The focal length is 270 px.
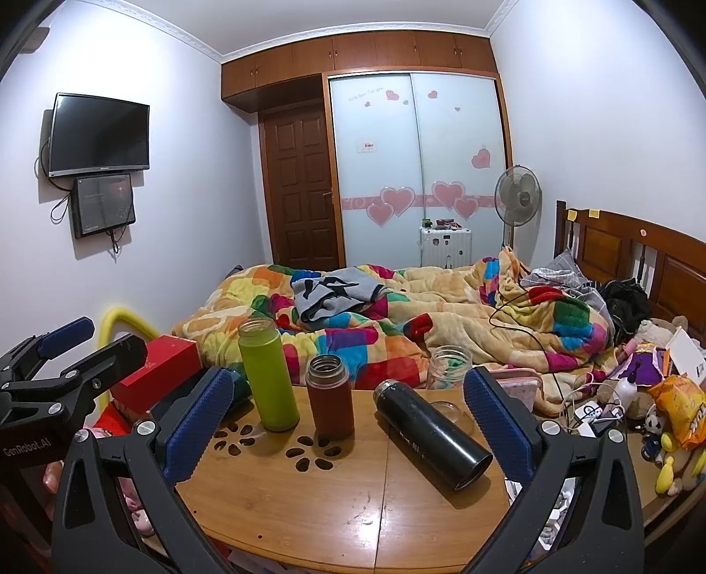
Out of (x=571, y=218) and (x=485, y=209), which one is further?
(x=485, y=209)

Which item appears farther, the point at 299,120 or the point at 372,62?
the point at 299,120

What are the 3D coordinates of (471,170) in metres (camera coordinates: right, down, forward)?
(1.054, -1.034, 1.956)

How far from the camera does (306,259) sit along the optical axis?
306.4cm

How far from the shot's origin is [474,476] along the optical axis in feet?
0.805

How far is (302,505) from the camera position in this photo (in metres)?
0.259

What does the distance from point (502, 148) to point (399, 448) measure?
8.040ft

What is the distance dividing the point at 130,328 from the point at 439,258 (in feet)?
6.603

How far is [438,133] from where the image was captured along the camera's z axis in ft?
6.221

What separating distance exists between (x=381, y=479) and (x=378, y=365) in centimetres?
37.5

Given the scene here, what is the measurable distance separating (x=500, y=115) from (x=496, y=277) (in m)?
1.840

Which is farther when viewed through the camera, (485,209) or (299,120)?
(299,120)

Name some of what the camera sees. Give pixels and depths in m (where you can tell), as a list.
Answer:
- black flask (430, 433): 0.302 m
- clear glass jar (447, 371)

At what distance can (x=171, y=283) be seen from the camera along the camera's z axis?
5.133 ft

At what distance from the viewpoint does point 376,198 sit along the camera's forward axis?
2.191m

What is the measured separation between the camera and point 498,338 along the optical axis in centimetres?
69.2

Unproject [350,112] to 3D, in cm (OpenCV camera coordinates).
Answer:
(3.0, -153.2, 194.8)

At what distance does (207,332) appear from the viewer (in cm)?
74.4
